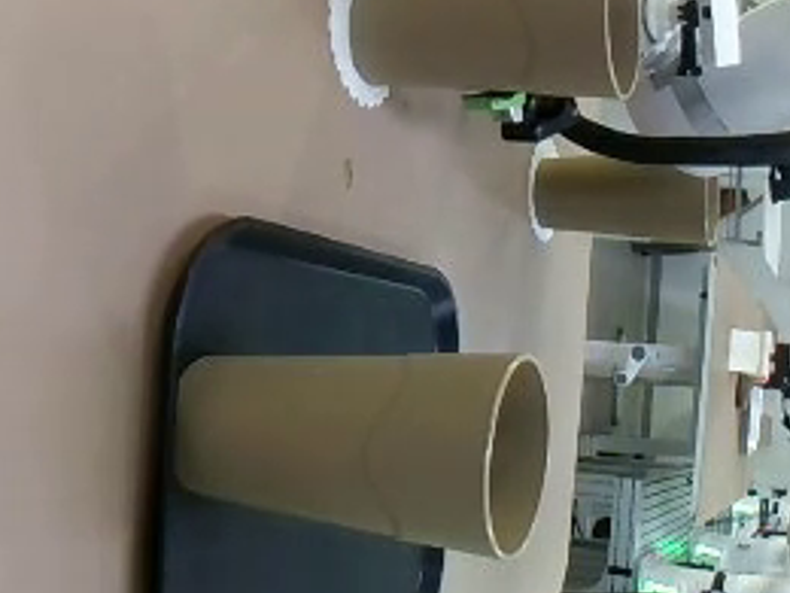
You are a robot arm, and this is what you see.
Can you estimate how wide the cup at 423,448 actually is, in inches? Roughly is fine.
My estimate is 3 in.

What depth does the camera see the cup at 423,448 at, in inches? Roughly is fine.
I'd estimate 17 in.

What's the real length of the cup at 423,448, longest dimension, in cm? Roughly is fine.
Roughly 17 cm at its longest.

